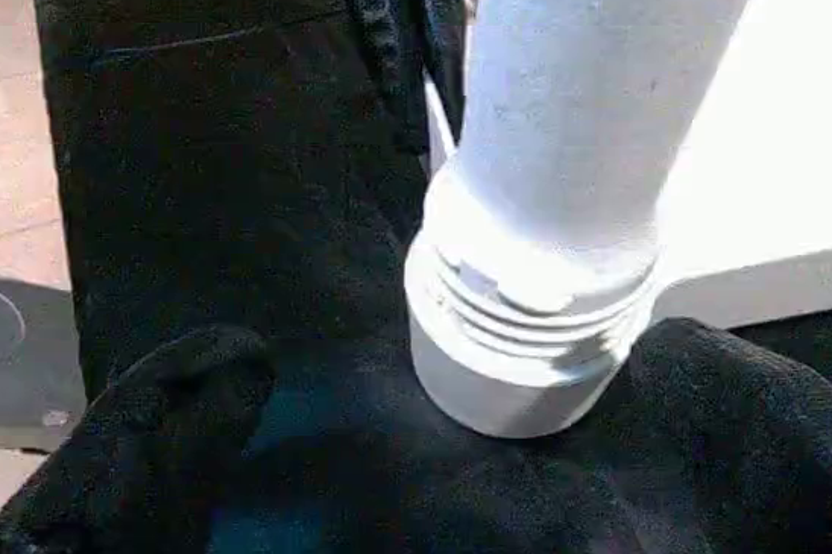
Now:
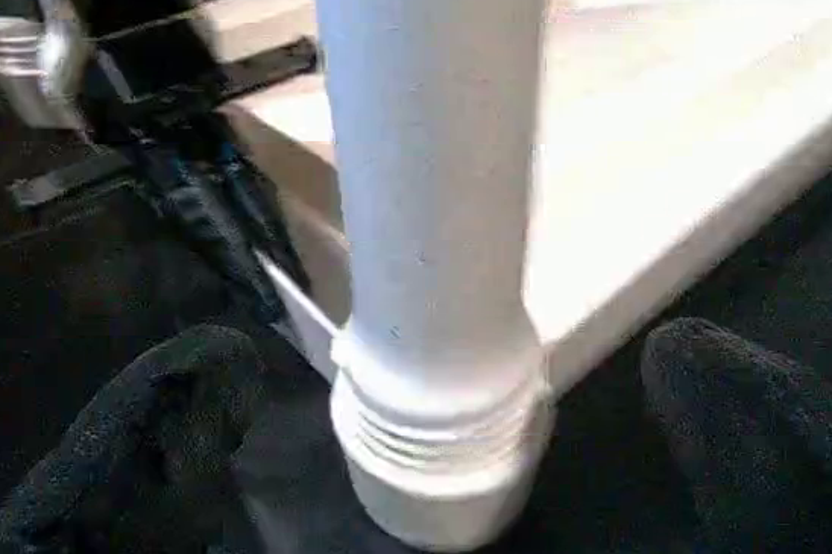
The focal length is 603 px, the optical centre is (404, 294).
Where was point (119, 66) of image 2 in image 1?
out of view
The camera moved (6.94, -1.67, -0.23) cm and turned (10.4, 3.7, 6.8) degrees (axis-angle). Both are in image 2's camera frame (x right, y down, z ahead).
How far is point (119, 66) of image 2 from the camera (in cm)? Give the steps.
Same point in image 1: out of view, so can't triangulate
Depth ≈ 22.5 cm
